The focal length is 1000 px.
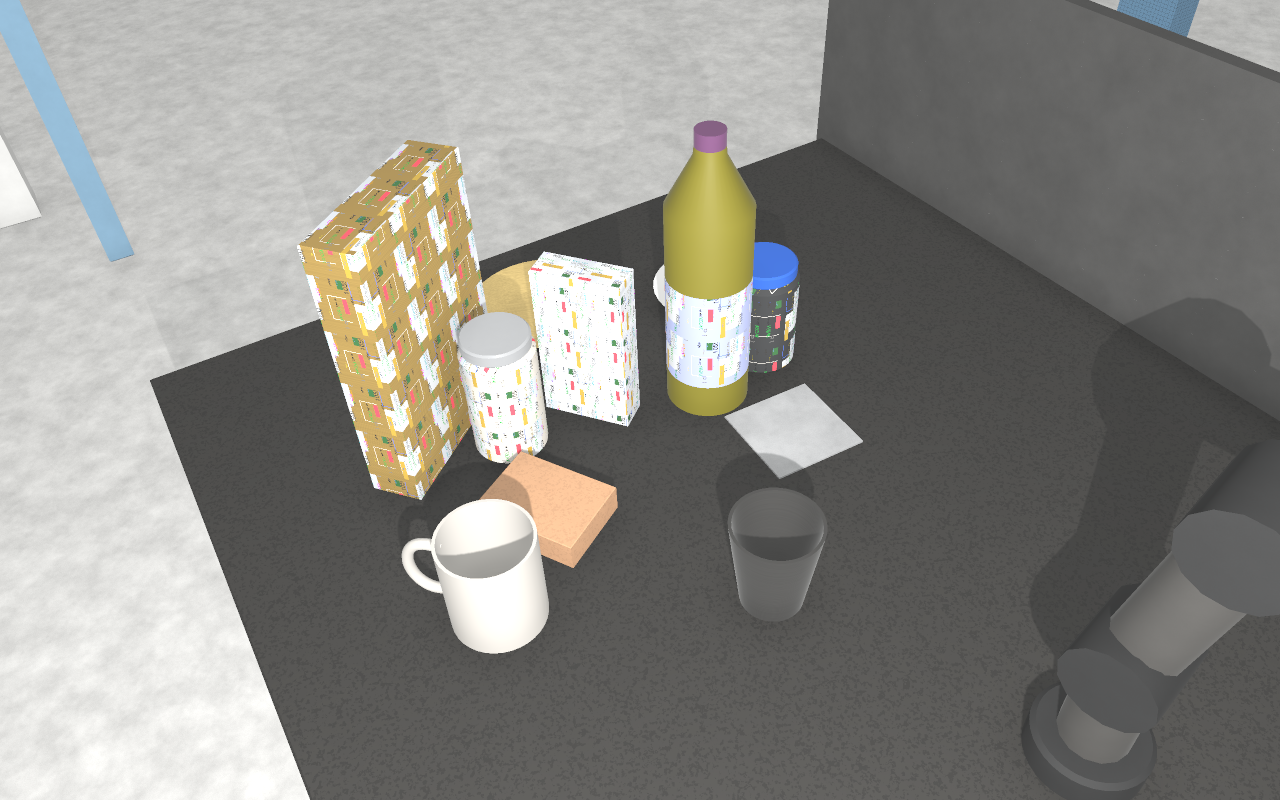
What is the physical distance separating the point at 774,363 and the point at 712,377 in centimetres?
10.3

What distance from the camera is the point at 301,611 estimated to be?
90.0 centimetres

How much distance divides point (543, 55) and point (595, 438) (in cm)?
264.8

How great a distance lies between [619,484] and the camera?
99.9 centimetres

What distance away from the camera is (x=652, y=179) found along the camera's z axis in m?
2.763

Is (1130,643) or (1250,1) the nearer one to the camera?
(1130,643)

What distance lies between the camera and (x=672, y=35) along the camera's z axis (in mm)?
3471

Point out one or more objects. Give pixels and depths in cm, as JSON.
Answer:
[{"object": "tile", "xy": [793, 430], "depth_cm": 104.3}, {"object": "bottle", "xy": [708, 278], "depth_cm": 94.6}]

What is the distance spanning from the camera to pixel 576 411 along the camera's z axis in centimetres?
107.3

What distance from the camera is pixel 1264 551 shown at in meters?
0.525

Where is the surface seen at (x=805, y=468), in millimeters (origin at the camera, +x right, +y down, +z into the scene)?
(166, 69, 1006)

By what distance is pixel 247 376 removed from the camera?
1143 mm

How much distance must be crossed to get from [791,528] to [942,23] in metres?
0.704

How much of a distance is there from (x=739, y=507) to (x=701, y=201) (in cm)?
27.8

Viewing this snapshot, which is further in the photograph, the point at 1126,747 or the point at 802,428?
the point at 802,428

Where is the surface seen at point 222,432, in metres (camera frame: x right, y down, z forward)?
(-0.449, 0.035, 1.076)

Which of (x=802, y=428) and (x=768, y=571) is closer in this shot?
(x=768, y=571)

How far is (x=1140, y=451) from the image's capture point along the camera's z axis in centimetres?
100.7
